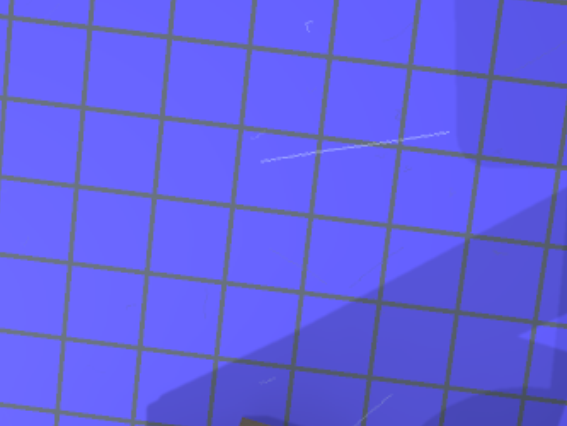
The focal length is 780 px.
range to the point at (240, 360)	16.1 centimeters.
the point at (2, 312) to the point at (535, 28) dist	12.0 centimeters.
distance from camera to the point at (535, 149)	14.9 centimeters.
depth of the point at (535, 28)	14.5 centimeters.
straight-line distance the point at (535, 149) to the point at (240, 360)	7.3 centimeters.
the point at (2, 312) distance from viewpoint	16.5 centimeters.
